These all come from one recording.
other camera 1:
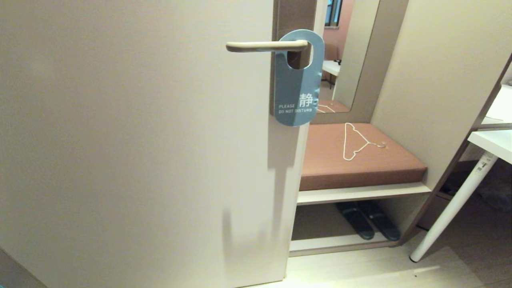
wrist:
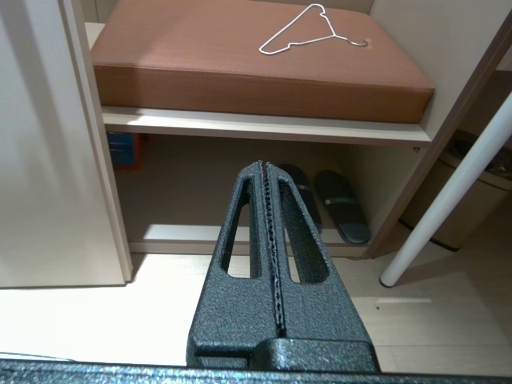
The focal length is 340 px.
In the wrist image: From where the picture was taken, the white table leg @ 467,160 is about 68.3 cm away.
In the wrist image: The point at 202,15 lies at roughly 80.1 cm from the camera.
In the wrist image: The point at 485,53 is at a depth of 61.4 cm.
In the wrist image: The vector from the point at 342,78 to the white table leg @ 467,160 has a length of 28.5 cm.
